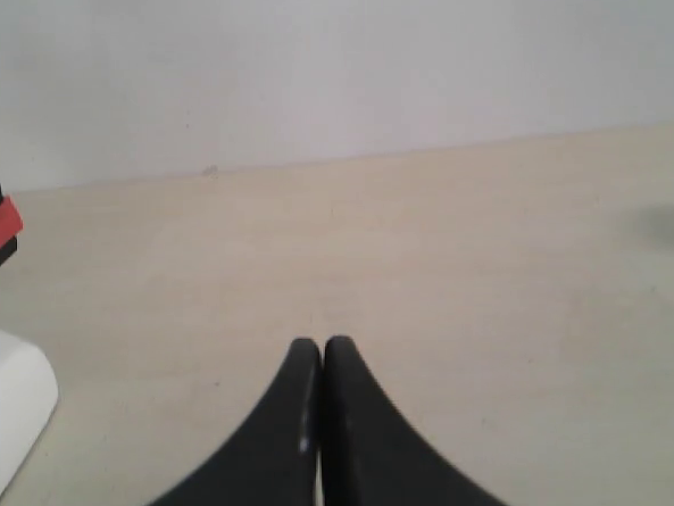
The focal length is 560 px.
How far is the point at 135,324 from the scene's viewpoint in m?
0.46

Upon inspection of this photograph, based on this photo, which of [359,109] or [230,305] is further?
[359,109]

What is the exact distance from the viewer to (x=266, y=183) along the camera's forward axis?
25.38 inches

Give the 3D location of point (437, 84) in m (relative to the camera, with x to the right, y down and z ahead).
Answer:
(0.109, -0.184, 0.607)

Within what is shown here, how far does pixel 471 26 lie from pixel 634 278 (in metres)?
0.30

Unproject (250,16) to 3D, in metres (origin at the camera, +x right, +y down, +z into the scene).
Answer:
(-0.091, -0.250, 0.583)

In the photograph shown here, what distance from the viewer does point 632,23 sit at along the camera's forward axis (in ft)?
1.83

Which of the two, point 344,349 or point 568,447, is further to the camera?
point 568,447

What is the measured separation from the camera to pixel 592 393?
33.6cm

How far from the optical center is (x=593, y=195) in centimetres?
52.0

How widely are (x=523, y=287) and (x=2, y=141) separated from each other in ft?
2.10

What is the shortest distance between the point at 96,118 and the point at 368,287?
42.5cm

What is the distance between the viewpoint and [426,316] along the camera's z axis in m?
0.41

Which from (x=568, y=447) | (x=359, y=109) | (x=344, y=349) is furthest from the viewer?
(x=359, y=109)

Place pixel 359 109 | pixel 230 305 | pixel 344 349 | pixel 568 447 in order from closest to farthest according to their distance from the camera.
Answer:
1. pixel 344 349
2. pixel 568 447
3. pixel 230 305
4. pixel 359 109

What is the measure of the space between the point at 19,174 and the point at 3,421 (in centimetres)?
47.3

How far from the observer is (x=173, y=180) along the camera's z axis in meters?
0.69

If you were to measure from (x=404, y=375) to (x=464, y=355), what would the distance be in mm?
43

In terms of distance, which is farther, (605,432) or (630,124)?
(630,124)

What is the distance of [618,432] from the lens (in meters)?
0.31

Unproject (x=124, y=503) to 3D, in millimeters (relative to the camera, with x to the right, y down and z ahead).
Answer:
(-118, 138, 319)

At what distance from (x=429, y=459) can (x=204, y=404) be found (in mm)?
320

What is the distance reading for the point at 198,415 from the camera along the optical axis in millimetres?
365
